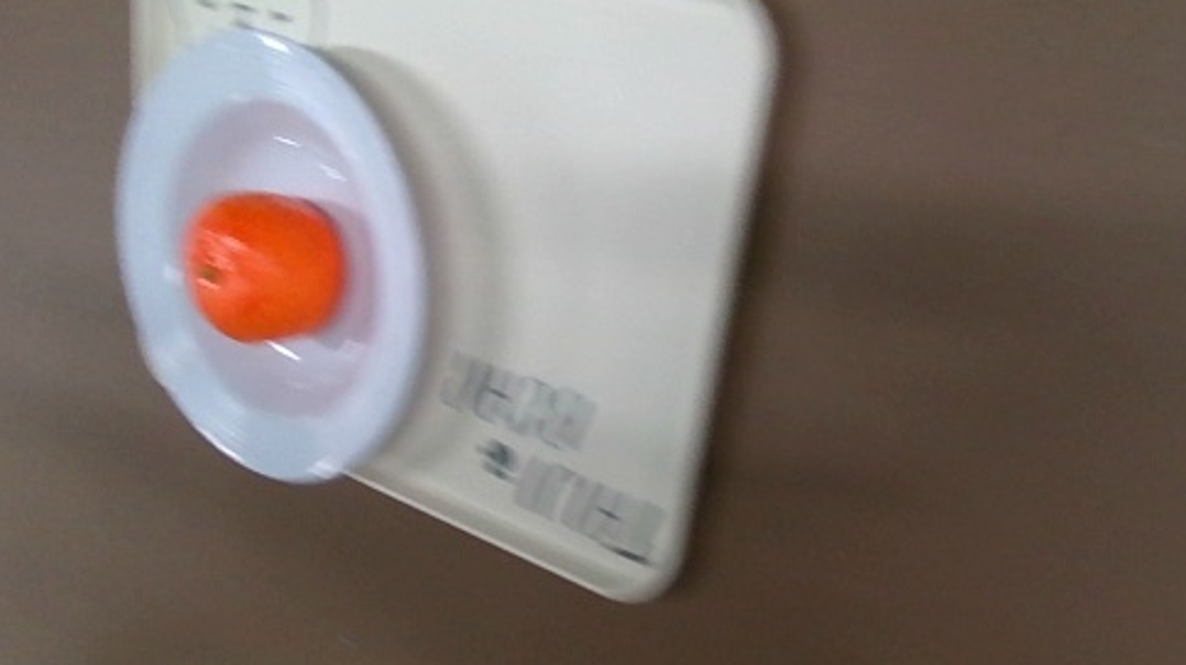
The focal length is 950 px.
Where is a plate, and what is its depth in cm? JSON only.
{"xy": [245, 113], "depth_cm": 49.8}
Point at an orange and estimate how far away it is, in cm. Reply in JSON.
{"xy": [262, 250], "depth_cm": 44.5}
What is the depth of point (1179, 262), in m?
0.302
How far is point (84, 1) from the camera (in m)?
0.549
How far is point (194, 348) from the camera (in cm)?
56.1
